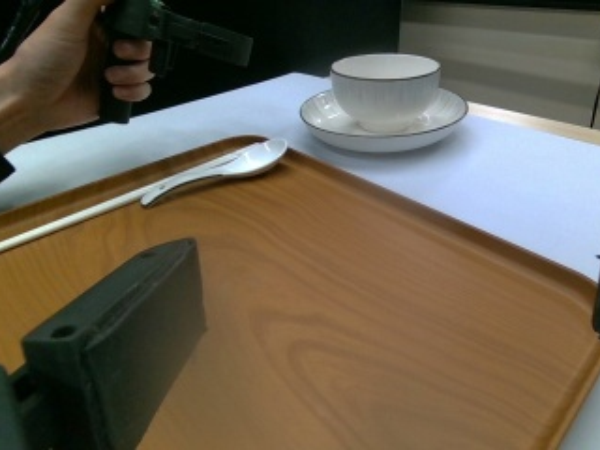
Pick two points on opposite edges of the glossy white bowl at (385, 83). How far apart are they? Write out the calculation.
Actual size ≈ 10.1 cm
Edge pixels: (334, 93), (435, 93)
Apparent size = 435 − 334 = 101 px
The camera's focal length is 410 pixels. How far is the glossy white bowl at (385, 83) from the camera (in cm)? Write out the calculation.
Depth = focal length × actual size ÷ apparent size = 410 × 10.1 ÷ 101 = 41.0 cm
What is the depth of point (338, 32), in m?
1.25
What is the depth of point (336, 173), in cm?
35.6
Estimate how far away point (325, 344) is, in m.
0.22
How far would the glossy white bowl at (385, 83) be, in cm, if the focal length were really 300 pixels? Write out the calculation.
Depth = focal length × actual size ÷ apparent size = 300 × 10.1 ÷ 101 = 30.0 cm
